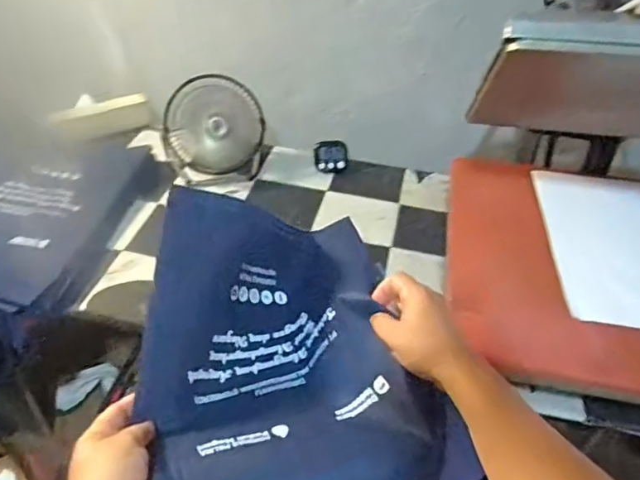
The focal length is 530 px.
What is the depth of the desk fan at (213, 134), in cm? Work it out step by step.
Edge pixels: (213, 73), (213, 178)
True size ≈ 19.2 cm
Size in the image = 178 − 73 = 105 px
Distance = focal length × true size / size in the image = 530 × 19.2 / 105 = 96.9 cm
